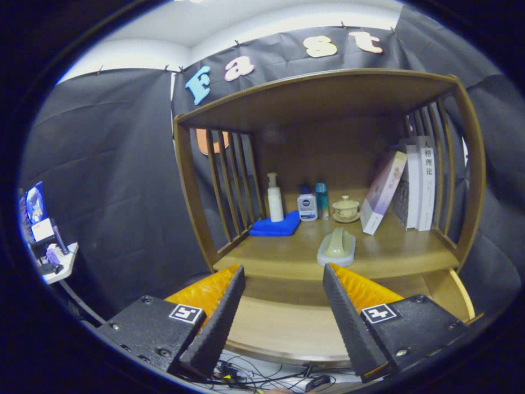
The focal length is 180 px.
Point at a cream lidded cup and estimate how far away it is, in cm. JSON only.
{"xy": [346, 209], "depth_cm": 50.4}
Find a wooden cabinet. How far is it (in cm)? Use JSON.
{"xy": [187, 176], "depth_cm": 32.8}
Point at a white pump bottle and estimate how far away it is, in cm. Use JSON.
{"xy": [275, 200], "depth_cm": 59.7}
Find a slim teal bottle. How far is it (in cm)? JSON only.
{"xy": [322, 200], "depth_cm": 57.0}
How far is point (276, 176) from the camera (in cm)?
62.8
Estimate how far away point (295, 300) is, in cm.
36.1
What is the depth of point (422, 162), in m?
0.32
